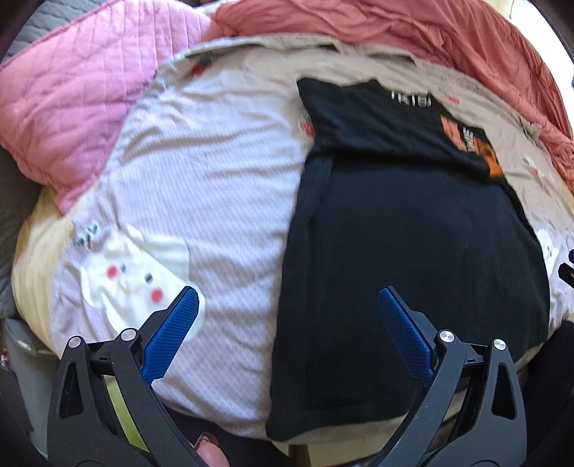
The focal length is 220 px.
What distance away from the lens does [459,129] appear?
272 mm

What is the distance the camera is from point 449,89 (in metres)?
0.38

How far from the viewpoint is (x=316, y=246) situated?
171 mm

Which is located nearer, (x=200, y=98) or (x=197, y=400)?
(x=197, y=400)

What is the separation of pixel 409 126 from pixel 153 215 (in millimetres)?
331

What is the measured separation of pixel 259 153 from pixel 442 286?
23.4 centimetres

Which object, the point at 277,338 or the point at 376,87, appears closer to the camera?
the point at 277,338

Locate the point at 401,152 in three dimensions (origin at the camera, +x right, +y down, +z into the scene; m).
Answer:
(0.137, -0.092, 0.227)

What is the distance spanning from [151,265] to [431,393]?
0.655ft

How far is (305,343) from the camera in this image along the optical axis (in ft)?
0.46

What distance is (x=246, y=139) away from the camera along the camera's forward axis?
254mm

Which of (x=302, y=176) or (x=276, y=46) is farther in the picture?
(x=276, y=46)

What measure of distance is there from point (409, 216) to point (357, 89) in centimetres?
24.8

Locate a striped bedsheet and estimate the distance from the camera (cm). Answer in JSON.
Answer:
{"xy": [215, 172], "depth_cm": 22.6}

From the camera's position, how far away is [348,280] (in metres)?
0.16

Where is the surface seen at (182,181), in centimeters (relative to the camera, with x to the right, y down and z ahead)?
(-11.3, -5.2, 21.8)

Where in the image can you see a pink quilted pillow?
[65, 104]

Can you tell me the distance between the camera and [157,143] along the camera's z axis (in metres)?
0.24

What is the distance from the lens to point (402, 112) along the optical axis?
0.869 feet

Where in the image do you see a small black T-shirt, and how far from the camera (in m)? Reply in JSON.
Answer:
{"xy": [413, 234], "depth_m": 0.182}
